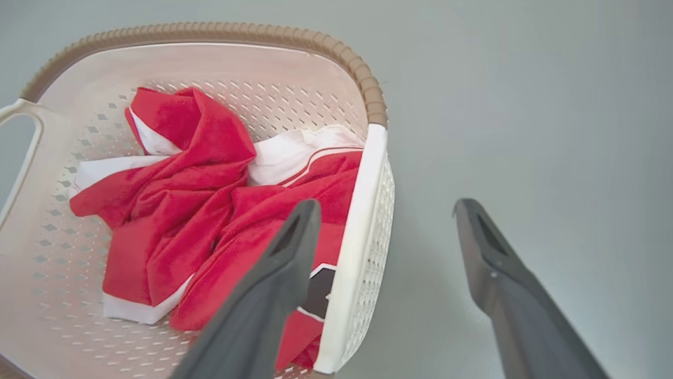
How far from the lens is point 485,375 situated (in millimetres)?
240

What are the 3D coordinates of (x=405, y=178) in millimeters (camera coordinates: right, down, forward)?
(62, -10, 302)

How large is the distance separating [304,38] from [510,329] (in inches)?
7.51

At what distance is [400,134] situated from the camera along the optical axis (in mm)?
318

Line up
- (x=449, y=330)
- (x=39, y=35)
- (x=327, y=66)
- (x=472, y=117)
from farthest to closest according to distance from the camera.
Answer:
(x=39, y=35)
(x=472, y=117)
(x=449, y=330)
(x=327, y=66)

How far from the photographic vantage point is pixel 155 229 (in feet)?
0.950

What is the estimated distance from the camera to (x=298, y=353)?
232 millimetres

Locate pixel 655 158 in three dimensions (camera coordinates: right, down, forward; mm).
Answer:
(249, -24, 238)

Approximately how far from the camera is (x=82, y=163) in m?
0.295

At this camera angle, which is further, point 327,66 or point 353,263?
point 327,66

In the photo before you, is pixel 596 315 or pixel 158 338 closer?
pixel 596 315

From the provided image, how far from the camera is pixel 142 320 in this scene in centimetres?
30.2

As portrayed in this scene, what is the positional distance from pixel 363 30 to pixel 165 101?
0.212 m

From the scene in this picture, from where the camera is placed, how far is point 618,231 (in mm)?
233

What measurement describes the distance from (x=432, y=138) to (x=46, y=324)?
0.330 meters

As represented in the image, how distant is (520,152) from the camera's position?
0.275m

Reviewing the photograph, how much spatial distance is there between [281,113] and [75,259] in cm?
21.4

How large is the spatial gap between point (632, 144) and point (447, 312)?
0.658 ft

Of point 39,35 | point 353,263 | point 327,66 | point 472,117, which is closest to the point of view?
point 353,263

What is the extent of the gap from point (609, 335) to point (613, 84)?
204mm

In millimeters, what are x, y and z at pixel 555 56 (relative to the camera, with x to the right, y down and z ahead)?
(200, -122, 289)

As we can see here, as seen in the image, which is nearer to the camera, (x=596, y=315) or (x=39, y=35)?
(x=596, y=315)

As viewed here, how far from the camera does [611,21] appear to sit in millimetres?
281
